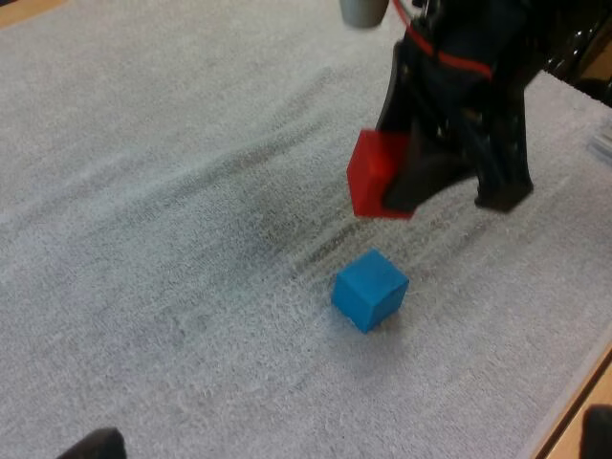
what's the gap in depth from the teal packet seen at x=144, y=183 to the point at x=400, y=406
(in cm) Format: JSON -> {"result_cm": null}
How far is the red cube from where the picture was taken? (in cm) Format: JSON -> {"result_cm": 35.7}
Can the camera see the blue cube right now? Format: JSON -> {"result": true}
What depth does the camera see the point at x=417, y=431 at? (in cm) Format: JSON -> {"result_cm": 42.6}
